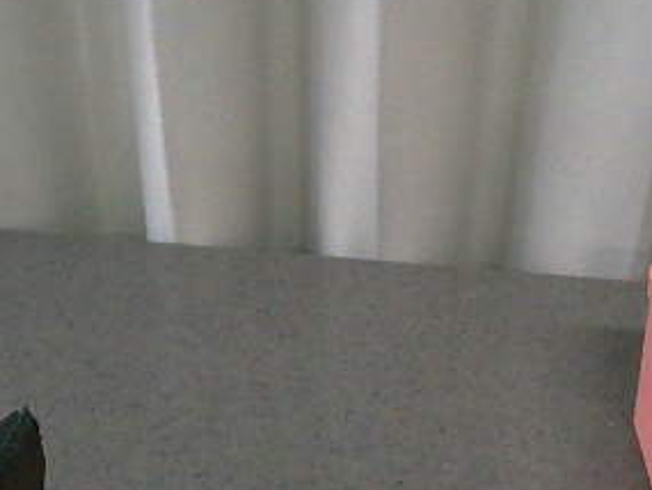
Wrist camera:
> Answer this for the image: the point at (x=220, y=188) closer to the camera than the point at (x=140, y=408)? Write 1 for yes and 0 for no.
0
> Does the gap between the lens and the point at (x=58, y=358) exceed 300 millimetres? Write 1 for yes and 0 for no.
1
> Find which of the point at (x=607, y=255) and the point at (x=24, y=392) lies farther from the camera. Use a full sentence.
Comparing the point at (x=607, y=255) with the point at (x=24, y=392), the object at greater depth is the point at (x=607, y=255).
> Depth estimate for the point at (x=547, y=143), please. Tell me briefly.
The camera depth at the point at (x=547, y=143) is 664 millimetres.
